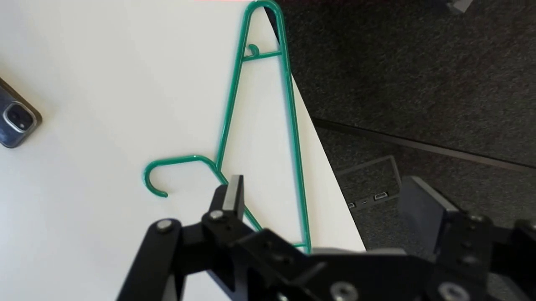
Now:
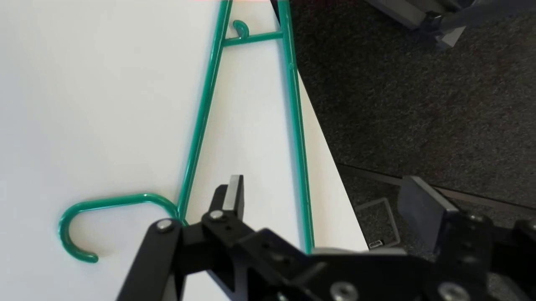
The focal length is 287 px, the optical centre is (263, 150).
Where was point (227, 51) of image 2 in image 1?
[245, 64]
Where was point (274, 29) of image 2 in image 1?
[276, 49]
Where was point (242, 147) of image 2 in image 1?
[256, 126]
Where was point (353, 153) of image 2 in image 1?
[363, 115]
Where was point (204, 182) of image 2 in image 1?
[232, 148]
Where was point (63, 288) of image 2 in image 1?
[147, 212]
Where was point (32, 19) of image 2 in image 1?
[123, 47]
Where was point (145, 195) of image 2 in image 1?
[194, 156]
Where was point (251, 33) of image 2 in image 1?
[260, 52]
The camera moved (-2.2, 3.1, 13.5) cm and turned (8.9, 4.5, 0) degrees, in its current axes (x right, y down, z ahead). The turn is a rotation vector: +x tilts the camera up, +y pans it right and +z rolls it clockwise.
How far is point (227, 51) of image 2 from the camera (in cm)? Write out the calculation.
Same point in image 1: (245, 64)
Lens distortion: small
With the camera's turn undone = (245, 64) rotated by (-8.9, -4.5, 0) degrees = (223, 110)
Parallax in y = 110 - 51 = 59 px
Pixels from centre = 110 - 150 = -40 px
Depth = (focal length * move down - pixels from centre * move ahead) / parallax = (287 * 3.1 - (-40) * 13.5) / 59 = (889.7 - (-540)) / 59 = 1429.7 / 59 = 24.2 cm
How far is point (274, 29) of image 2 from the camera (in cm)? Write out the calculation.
Same point in image 1: (276, 49)
Lens distortion: small
With the camera's turn undone = (276, 49) rotated by (-8.9, -4.5, 0) degrees = (253, 97)
Parallax in y = 97 - 29 = 68 px
Pixels from centre = 97 - 150 = -53 px
Depth = (focal length * move down - pixels from centre * move ahead) / parallax = (287 * 3.1 - (-53) * 13.5) / 68 = (889.7 - (-715.5)) / 68 = 1605.2 / 68 = 23.6 cm
